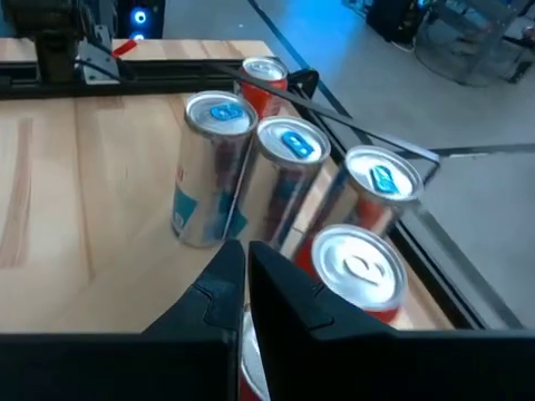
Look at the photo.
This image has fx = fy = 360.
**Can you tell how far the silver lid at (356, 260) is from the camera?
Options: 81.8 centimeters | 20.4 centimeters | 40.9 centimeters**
20.4 centimeters

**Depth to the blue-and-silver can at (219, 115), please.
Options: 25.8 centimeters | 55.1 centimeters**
25.8 centimeters

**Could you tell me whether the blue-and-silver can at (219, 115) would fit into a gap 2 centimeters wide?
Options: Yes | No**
No

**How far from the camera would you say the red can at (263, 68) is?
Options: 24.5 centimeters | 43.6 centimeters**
43.6 centimeters

